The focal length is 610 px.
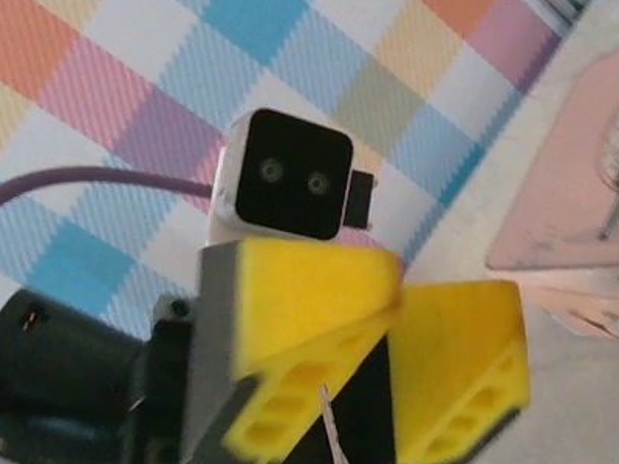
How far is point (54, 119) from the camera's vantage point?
67.2 cm

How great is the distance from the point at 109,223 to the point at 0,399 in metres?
0.49

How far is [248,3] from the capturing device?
2.277 ft

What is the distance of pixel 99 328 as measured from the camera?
9.89 inches

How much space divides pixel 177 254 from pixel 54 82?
219 millimetres

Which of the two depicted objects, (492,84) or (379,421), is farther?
(492,84)

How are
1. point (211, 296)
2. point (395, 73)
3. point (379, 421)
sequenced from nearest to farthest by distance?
point (211, 296) < point (379, 421) < point (395, 73)

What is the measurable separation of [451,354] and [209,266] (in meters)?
0.07

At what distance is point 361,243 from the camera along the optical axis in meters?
0.76

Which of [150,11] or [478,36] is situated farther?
[478,36]

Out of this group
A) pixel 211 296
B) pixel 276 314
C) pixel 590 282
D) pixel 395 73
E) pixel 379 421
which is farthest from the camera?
pixel 395 73

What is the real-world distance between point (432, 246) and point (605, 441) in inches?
14.08

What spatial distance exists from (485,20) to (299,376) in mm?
720

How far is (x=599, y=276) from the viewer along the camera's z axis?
0.30 metres

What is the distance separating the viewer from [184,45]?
2.254ft

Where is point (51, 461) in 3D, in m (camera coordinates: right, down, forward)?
(-0.099, 0.089, 0.236)

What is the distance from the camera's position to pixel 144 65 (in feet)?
2.23

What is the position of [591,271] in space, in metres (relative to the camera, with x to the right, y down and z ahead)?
(0.144, 0.020, 0.299)

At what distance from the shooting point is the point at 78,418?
0.23m

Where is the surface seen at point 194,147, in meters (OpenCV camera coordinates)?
(-0.128, -0.093, 0.704)

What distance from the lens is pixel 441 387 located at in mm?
160

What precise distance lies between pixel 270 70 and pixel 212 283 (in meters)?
0.59

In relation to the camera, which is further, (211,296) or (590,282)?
(590,282)
